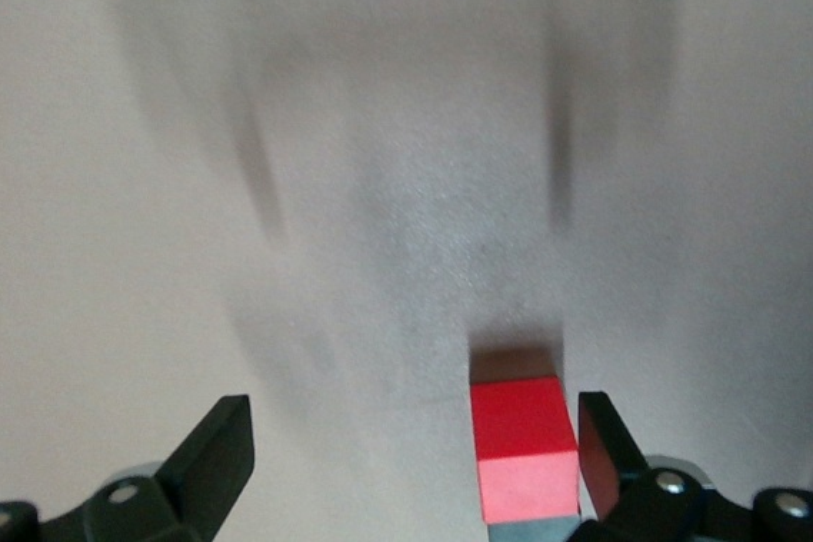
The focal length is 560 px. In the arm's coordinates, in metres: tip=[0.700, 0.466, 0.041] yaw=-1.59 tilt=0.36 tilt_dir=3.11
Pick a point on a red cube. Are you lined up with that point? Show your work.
Red cube: at (525, 466)
Going straight down, the gripper lands at: (421, 316)
Gap right in the image ≈ 0.036 m
Gap up in the image ≈ -0.034 m
Image right, in the arm's axes = (cos(yaw), sin(yaw)) = (cos(-1.59), sin(-1.59)) = (-0.019, -1.000)
Image up, in the arm's axes = (-sin(yaw), cos(yaw)) = (1.000, -0.019)
Move = gap right * image right + gap up * image up = 0.036 * (-0.019, -1.000) + (-0.034) * (1.000, -0.019) = (-0.035, -0.035) m
Goal = tip + move = (0.700, 0.466) + (-0.035, -0.035) = (0.665, 0.431) m
Length of the move = sqrt((-0.035)^2 + (-0.035)^2) = 0.049 m
Lined up (within 0.02 m)? 0.049 >= 0.02, so no
